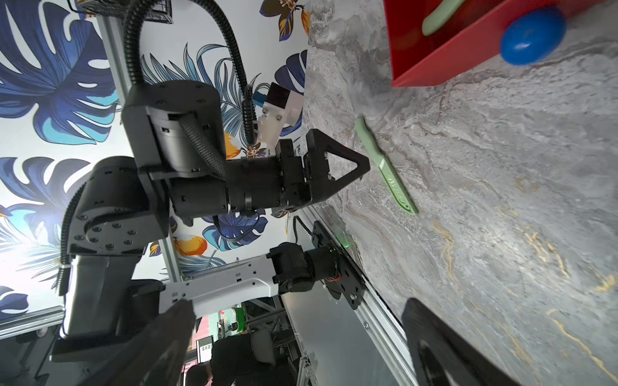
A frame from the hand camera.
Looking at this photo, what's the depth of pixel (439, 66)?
Around 7.5 inches.
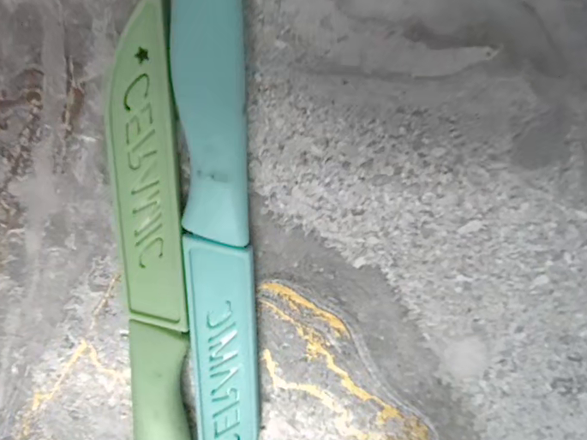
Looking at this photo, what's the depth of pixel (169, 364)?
Around 6.5 inches.
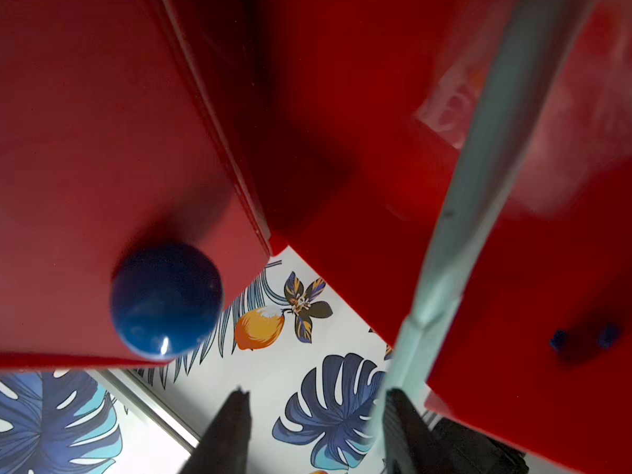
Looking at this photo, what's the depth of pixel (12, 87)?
Around 2.2 inches.
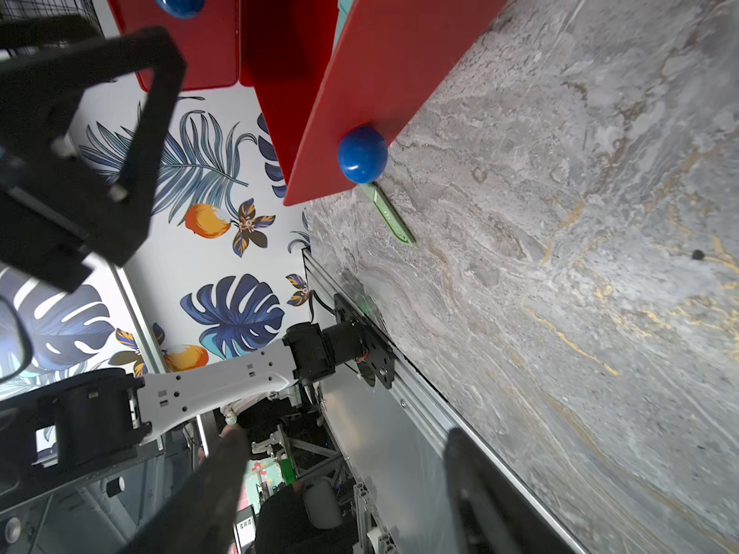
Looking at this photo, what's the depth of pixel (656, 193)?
Around 6.5 inches.
